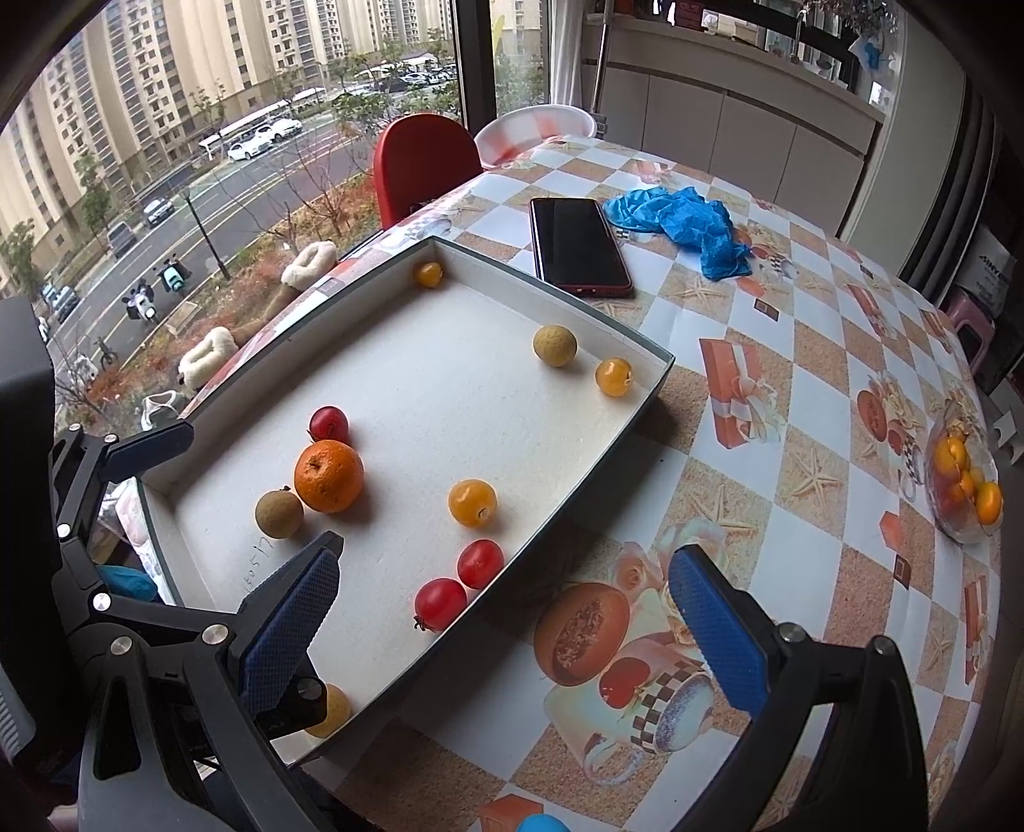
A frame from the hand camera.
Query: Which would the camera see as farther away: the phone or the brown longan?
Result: the phone
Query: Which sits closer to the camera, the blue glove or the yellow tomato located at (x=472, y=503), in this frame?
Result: the yellow tomato
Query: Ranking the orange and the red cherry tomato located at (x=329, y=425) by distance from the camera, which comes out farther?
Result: the red cherry tomato
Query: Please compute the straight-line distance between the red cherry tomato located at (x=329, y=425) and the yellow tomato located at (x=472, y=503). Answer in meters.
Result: around 0.09 m
